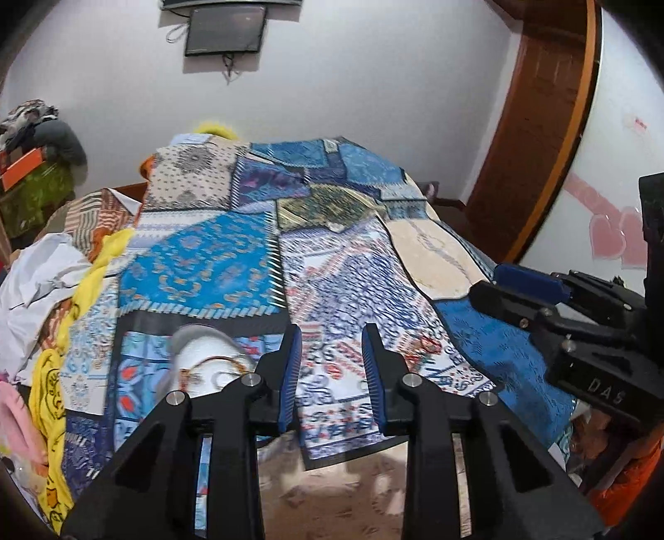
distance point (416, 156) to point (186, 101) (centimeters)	159
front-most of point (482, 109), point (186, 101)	point (186, 101)
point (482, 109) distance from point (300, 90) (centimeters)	146
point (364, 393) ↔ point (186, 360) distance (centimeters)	16
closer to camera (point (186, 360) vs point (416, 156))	point (186, 360)
